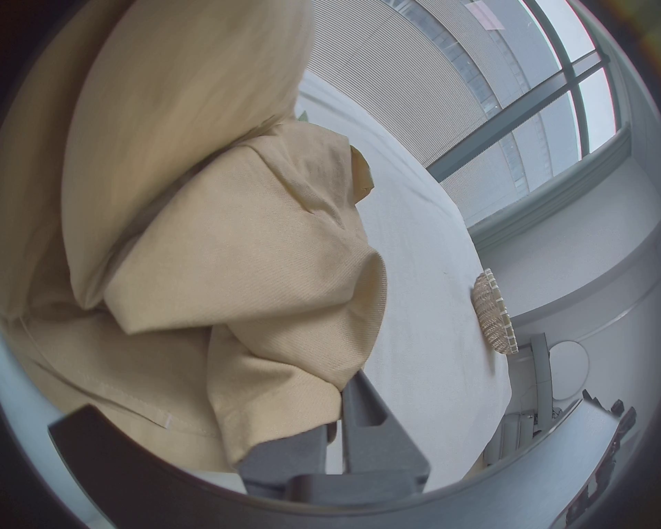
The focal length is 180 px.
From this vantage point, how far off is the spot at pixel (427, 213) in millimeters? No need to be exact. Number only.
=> 470
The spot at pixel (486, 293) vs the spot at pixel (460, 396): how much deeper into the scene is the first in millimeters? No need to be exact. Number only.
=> 159
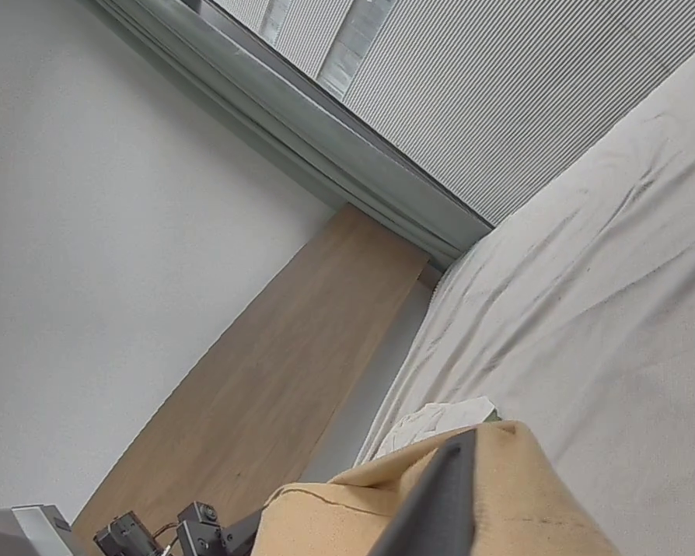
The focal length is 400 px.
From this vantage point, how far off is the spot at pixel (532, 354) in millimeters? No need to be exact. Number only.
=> 581
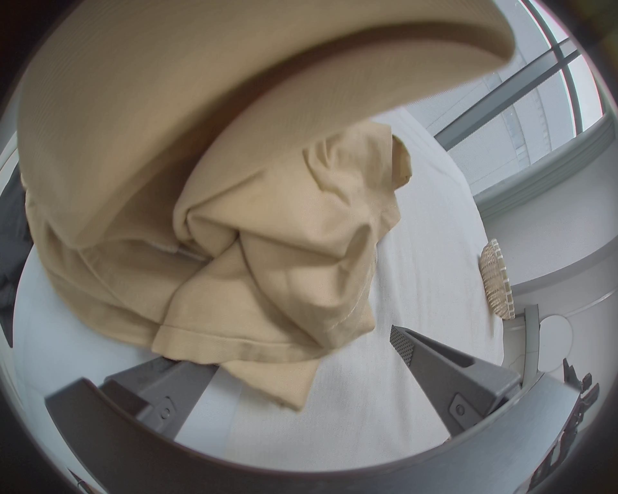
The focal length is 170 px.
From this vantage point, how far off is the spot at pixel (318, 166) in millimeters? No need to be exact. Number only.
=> 101
